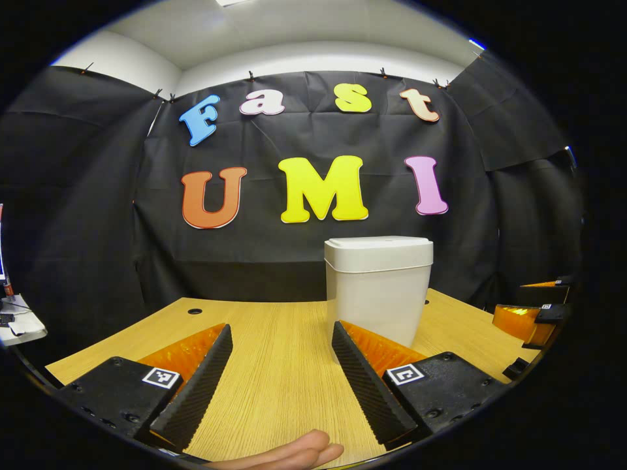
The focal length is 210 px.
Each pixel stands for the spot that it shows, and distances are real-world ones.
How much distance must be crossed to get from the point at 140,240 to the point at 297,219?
0.677 meters

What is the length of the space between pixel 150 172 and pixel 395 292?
1.021 meters

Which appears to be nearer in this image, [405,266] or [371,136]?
[405,266]

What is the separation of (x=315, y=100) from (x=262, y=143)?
0.389 meters

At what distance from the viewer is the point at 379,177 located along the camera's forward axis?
800 mm

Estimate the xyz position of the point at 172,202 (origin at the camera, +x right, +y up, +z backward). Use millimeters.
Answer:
(-568, 158, -703)

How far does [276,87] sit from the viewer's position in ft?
2.664

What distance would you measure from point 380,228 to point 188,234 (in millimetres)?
751

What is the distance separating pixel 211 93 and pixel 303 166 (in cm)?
74.9

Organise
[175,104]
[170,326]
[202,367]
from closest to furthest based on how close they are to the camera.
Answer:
[202,367]
[170,326]
[175,104]

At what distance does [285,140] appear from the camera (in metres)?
0.796

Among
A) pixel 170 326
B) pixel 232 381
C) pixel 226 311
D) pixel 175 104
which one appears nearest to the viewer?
pixel 232 381

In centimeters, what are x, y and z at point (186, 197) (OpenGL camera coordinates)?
(-50.6, 17.9, -71.8)

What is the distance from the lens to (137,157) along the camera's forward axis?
2.111 ft

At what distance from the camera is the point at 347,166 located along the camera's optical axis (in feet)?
2.618

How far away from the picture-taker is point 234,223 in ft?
2.438

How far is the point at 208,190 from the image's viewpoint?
0.738 m

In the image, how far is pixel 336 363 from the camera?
338 millimetres

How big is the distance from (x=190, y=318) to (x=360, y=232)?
68.0 centimetres

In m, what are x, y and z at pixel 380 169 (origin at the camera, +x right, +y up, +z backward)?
(0.286, 0.308, -0.803)

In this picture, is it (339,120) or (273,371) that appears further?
(339,120)

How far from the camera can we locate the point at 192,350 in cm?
9.0

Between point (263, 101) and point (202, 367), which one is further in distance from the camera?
point (263, 101)
